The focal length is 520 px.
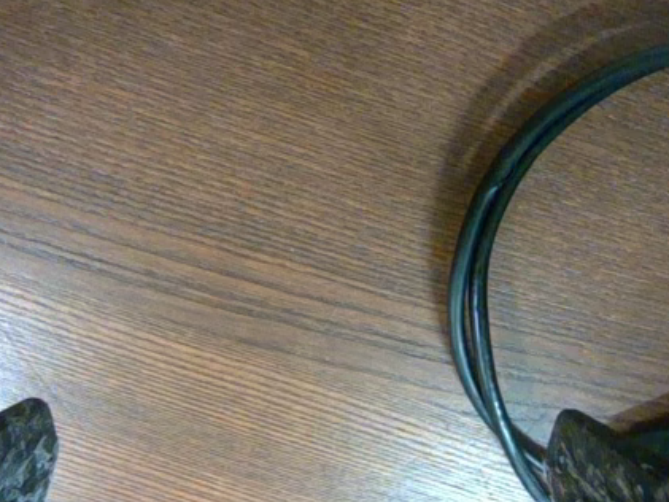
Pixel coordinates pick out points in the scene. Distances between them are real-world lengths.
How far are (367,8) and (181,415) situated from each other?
0.150 meters

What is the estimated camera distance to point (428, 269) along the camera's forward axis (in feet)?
0.569

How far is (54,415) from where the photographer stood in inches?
7.06

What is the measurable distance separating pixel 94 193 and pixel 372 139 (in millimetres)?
93

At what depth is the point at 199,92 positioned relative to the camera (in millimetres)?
163

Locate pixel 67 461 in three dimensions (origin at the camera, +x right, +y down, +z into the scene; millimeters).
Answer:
(-97, 77, 183)

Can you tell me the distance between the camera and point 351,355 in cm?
17.8

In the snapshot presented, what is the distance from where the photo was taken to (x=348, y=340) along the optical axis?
177 millimetres

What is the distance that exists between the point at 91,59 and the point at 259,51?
2.12 inches

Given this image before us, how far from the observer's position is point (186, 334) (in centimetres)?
17.6

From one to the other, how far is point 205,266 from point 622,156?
14.0 cm

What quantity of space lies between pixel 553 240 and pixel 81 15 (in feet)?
0.552

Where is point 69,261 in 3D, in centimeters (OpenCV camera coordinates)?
(-9.0, 0.4, 17.1)

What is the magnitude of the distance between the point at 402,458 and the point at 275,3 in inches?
6.26

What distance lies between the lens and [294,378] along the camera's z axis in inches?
7.05

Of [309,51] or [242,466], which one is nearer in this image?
[309,51]

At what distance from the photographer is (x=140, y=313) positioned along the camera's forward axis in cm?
17.4

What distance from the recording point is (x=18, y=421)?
0.263 ft

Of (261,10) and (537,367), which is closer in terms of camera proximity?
(261,10)

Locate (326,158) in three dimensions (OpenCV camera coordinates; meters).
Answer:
(-0.003, -0.030, 0.167)
